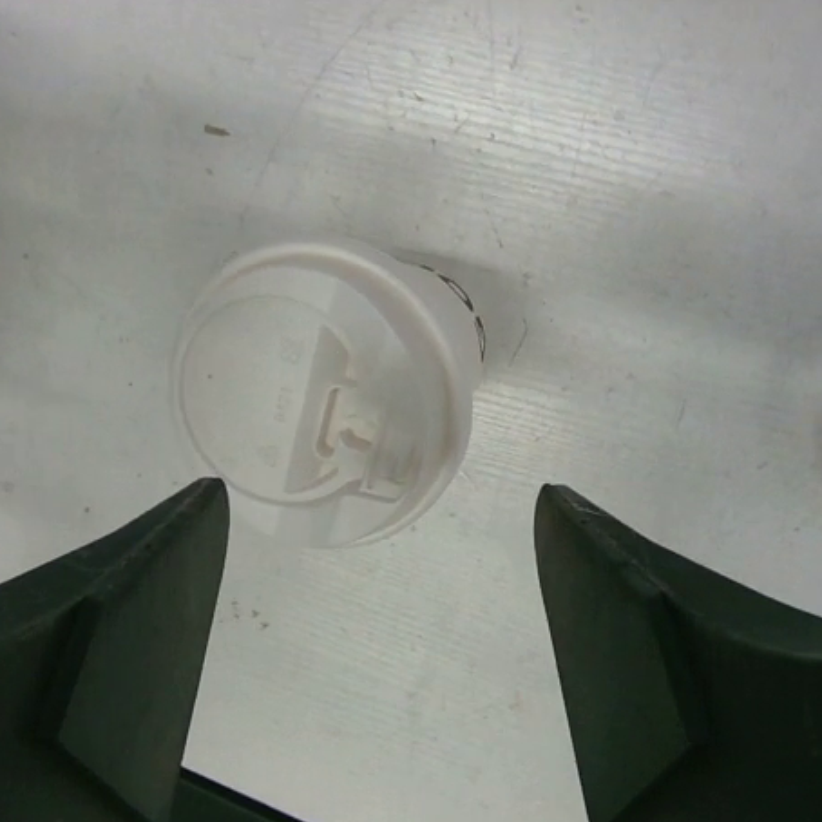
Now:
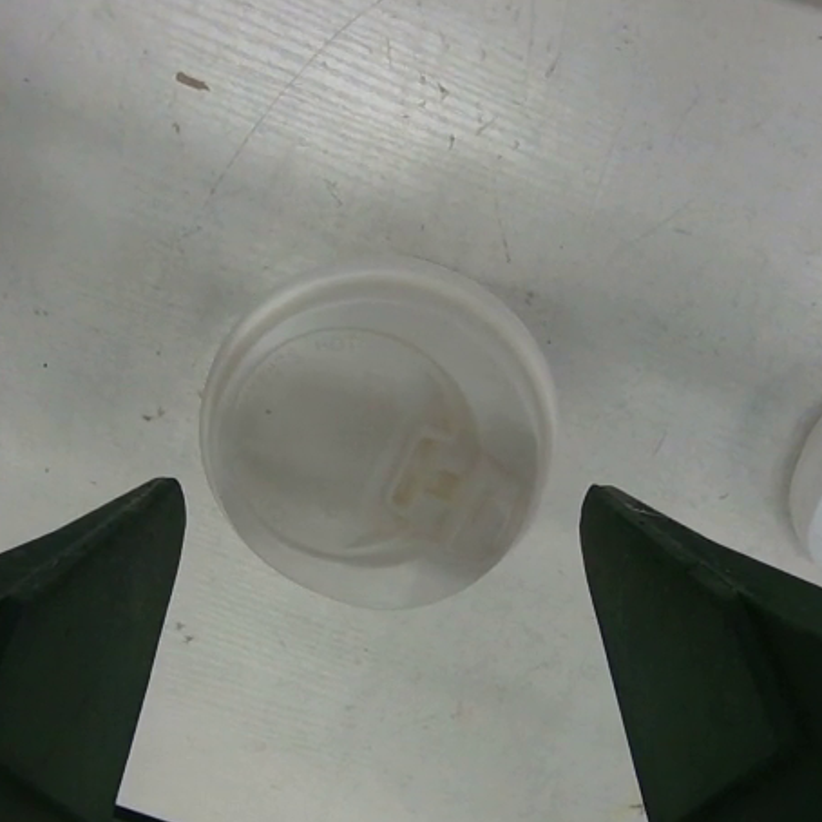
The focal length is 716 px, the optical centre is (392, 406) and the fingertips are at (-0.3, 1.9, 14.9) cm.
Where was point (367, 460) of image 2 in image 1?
[291, 412]
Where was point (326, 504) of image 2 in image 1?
[266, 454]
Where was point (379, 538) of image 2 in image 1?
[314, 482]
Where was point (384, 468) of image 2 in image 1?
[306, 417]
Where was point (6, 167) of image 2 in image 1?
[90, 224]
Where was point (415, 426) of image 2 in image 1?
[325, 380]
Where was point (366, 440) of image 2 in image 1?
[288, 395]
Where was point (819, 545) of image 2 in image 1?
out of view
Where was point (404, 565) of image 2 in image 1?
[338, 506]
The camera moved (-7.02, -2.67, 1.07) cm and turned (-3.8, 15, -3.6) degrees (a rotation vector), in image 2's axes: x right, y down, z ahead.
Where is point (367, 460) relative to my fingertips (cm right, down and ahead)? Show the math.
Same point in image 1: (291, 412)
Lens distortion: small
With the camera's turn undone = (291, 412) rotated by (3.8, -15, 3.6) degrees = (89, 350)
Disparity in x = 89 - 367 = -278 px
Pixels from centre = 89 - 392 = -303 px
Depth = (focal length * move right - pixels from centre * move ahead) / disparity = (716 * (-7.02) - (-303) * 1.07) / (-278) = (-5026.32 - (-324.21)) / (-278) = -4702.11 / (-278) = 16.9 cm
Right of the camera = (x - centre x) * depth / focal length = (367 - 392) * 16.9 / 716 = -0.6 cm
Down from the camera = (y - centre y) * depth / focal length = (460 - 406) * 16.9 / 716 = 1.3 cm
Offset = (right, down, depth) - fingertips = (-0.6, 1.3, 16.9) - (-0.3, 1.9, 14.9) = (-0.3, -0.6, 2.0) cm
Between the fingers? no
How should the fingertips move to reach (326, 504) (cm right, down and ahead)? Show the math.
Same point in image 1: (266, 454)
Lens distortion: small
With the camera's turn undone = (266, 454) rotated by (3.8, -15, 3.6) degrees = (57, 393)
Disparity in x = 57 - 326 = -269 px
Pixels from centre = 57 - 392 = -335 px
Depth = (focal length * move right - pixels from centre * move ahead) / disparity = (716 * (-7.02) - (-335) * 1.07) / (-269) = (-5026.32 - (-358.45)) / (-269) = -4667.87 / (-269) = 17.4 cm
Right of the camera = (x - centre x) * depth / focal length = (326 - 392) * 17.4 / 716 = -1.6 cm
Down from the camera = (y - centre y) * depth / focal length = (504 - 406) * 17.4 / 716 = 2.4 cm
Offset = (right, down, depth) - fingertips = (-1.6, 2.4, 17.4) - (-0.3, 1.9, 14.9) = (-1.3, 0.5, 2.5) cm
Between the fingers? no
